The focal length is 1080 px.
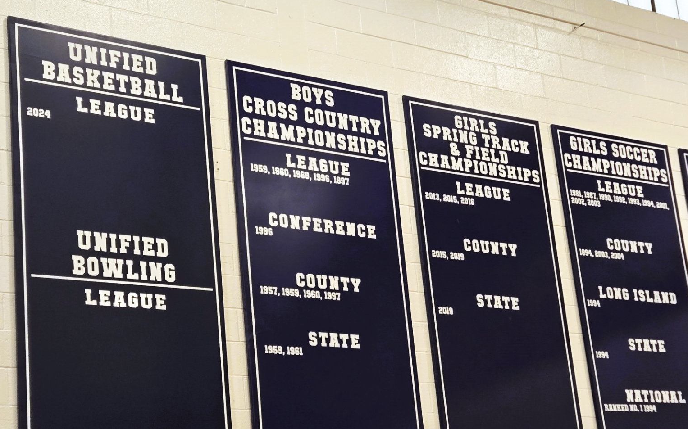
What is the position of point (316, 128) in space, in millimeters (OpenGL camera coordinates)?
(-146, 447, -5628)

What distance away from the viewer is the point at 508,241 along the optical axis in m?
6.02

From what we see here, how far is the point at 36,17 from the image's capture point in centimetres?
508

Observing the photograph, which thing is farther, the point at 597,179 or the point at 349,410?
the point at 597,179

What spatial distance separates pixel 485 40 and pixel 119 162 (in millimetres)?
2549

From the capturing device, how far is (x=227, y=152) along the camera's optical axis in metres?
5.35

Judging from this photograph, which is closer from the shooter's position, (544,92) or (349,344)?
(349,344)

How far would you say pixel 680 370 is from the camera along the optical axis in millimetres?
6280

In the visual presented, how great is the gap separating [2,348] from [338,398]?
1.57 m

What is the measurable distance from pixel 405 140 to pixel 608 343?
165cm

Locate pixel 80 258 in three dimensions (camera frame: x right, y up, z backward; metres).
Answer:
(-1.15, -0.19, -4.71)

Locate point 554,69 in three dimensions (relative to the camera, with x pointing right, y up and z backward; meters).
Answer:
(1.32, 0.91, -6.71)

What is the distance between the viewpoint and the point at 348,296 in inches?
211

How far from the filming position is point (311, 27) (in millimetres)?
5889

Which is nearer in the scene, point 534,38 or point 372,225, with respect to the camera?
point 372,225

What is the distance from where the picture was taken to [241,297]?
5093 mm

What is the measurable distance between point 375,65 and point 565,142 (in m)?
1.33

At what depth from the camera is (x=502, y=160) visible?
6219 mm

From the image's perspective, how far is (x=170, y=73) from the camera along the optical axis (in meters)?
5.31

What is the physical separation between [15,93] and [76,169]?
1.40ft

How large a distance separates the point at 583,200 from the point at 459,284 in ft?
3.76
